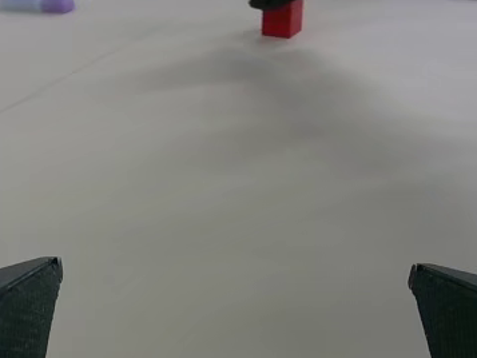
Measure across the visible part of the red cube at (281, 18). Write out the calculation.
Real span ≈ 4.1 cm
Endpoints: (262, 18), (302, 18)
Span in pixels = 302 - 262 = 40 px
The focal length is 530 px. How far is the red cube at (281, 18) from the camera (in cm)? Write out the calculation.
Depth = focal length * real span / span in pixels = 530 * 4.1 / 40 = 54.3 cm
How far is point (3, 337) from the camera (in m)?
0.073
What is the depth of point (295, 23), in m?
0.546
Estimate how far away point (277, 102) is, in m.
0.413
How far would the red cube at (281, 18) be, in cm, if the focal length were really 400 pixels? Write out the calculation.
Depth = focal length * real span / span in pixels = 400 * 4.1 / 40 = 41.0 cm
